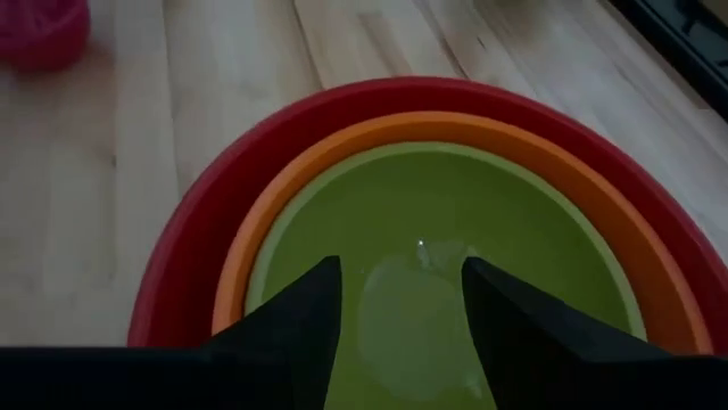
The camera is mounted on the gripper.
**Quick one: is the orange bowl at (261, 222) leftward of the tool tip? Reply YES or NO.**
YES.

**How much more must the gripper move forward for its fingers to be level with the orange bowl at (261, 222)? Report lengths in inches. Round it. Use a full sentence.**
Along where the gripper points, the separation between its tips and the orange bowl at (261, 222) is 3 inches.

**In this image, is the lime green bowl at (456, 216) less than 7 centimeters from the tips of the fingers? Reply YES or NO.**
NO.

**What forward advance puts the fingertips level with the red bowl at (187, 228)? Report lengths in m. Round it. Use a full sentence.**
The forward offset of the red bowl at (187, 228) from the gripper's fingertips along the tool axis is 0.06 meters.

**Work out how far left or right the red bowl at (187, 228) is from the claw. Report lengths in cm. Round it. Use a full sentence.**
Measured left/right from the fingertips, the red bowl at (187, 228) sits 9 centimeters left.

